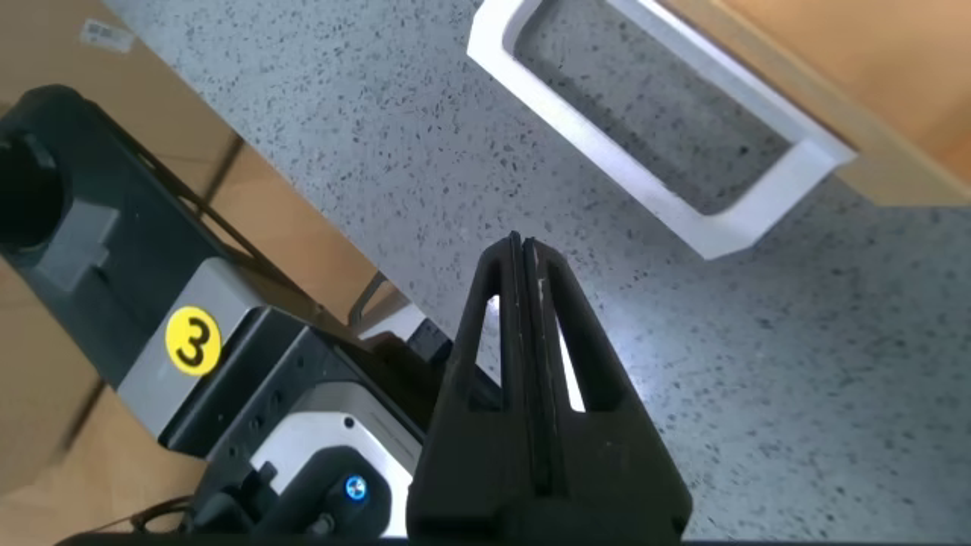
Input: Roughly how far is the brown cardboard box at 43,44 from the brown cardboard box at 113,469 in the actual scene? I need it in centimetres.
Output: 130
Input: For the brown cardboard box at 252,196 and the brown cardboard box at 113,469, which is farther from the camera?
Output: brown cardboard box at 113,469
